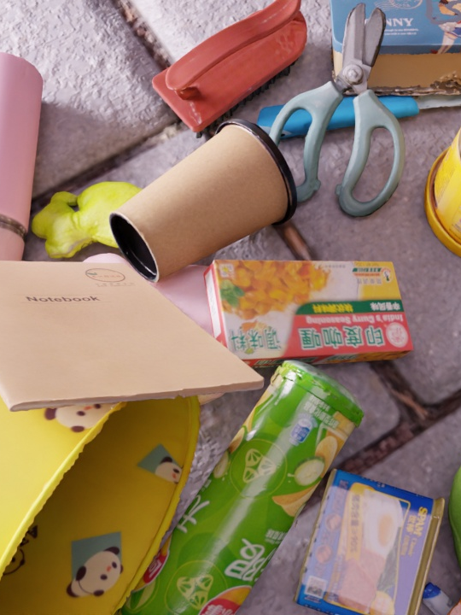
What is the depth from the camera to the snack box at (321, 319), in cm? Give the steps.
Opposite edges: (210, 315), (406, 316)
Real size across the view ≈ 14.9 cm
Apparent size = √((406 - 210)² + (316 - 315)²) = 196 px
Focal length ≈ 780 px
Distance = focal length · real size / apparent size = 780 · 14.9 / 196 = 59.3 cm
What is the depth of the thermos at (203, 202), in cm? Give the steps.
Opposite edges: (134, 269), (280, 152)
Real size across the view ≈ 14.6 cm
Apparent size = √((280 - 134)² + (269 - 152)²) = 187 px
Distance = focal length · real size / apparent size = 780 · 14.6 / 187 = 60.9 cm
